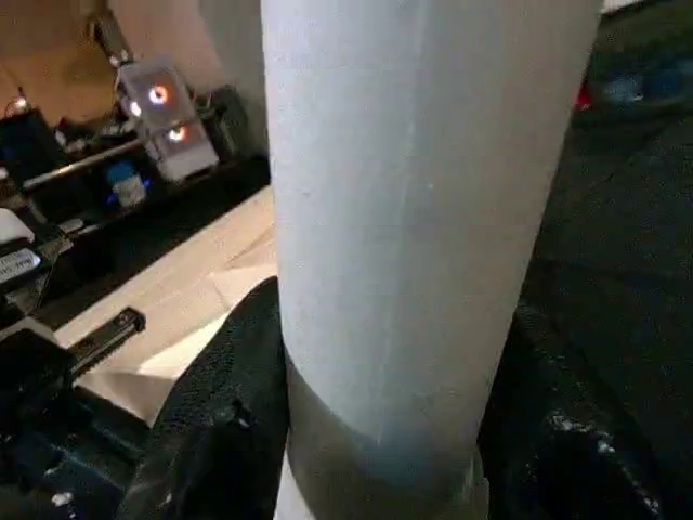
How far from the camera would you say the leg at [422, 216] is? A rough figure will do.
2 inches
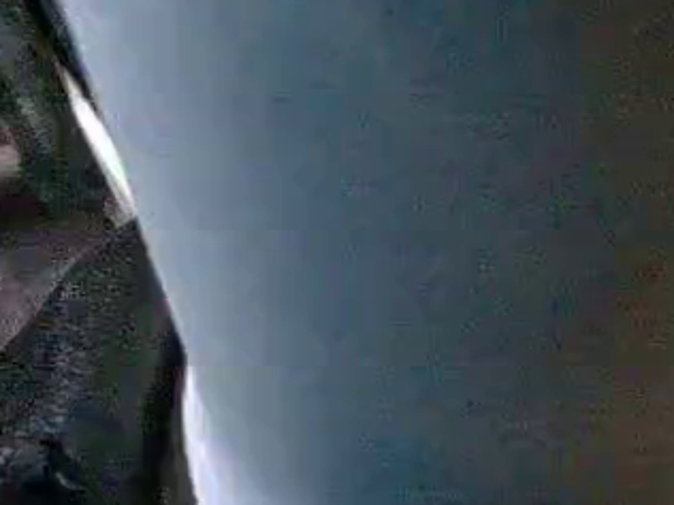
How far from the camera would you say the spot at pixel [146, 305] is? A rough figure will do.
3 inches
